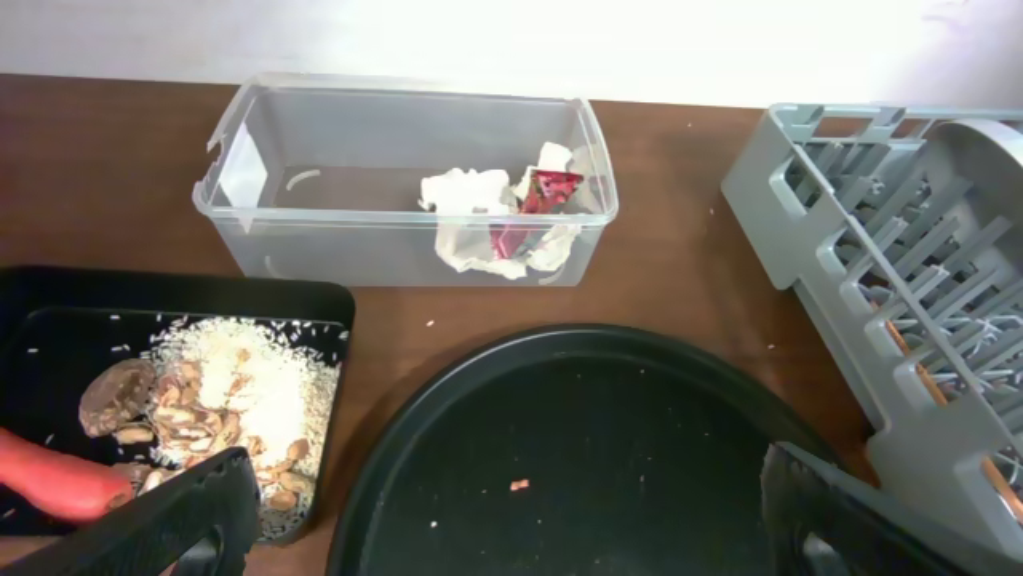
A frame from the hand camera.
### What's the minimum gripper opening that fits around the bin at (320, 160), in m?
0.188 m, roughly.

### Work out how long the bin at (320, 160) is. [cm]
That's around 31.2 cm.

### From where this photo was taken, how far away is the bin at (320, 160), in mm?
Depth: 522 mm.

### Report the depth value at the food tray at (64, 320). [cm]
That's 39.9 cm.

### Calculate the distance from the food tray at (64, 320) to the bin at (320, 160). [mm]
It's about 250 mm.

